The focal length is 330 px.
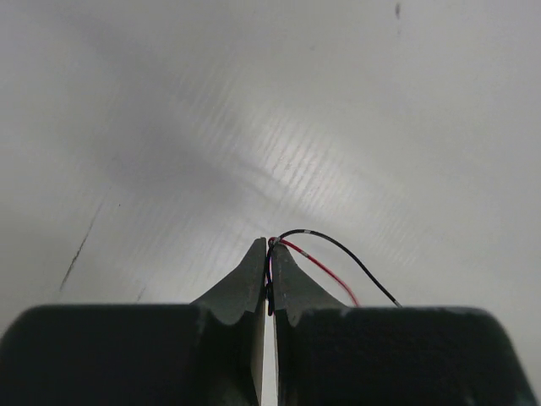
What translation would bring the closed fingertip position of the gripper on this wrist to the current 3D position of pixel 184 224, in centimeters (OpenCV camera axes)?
(-4.4, -0.9, 4.4)

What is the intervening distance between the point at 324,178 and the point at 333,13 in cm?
8.9

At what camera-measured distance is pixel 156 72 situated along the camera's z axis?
167mm

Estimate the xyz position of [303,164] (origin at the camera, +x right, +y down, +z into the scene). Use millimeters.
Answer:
(24, -28, 192)

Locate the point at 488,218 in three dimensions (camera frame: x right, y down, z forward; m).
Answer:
(0.159, 0.005, 0.222)

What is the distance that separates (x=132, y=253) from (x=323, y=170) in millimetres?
124

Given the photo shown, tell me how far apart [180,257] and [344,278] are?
0.358 feet

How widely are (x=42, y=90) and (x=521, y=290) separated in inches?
13.54

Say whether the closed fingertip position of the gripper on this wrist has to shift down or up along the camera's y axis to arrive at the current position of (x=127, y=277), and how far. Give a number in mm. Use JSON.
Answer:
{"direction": "down", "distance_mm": 23}

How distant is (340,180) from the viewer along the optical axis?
19.9cm

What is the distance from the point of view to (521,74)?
0.19 meters

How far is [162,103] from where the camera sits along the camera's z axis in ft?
0.56

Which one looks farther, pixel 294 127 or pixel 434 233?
pixel 434 233

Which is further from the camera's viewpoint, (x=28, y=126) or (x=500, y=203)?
(x=500, y=203)

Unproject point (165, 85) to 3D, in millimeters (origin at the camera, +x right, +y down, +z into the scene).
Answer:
(-50, -65, 170)

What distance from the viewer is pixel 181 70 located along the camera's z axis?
0.553 feet

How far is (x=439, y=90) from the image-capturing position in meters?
0.19

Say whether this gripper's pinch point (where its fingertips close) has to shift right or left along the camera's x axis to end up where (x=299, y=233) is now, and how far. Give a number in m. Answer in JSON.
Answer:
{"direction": "right", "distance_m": 0.025}

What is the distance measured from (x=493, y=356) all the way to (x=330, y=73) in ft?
0.58

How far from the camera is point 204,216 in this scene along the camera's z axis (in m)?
0.19

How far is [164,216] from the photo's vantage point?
7.48 inches

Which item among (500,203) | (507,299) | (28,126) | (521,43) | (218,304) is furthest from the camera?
(507,299)

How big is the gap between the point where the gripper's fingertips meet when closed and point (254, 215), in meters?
0.05

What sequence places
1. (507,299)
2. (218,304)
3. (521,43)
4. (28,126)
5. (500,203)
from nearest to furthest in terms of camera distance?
(218,304) → (28,126) → (521,43) → (500,203) → (507,299)

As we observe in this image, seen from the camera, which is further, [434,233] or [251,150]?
[434,233]

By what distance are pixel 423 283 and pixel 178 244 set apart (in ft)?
0.57

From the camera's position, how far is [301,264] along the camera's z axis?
213mm
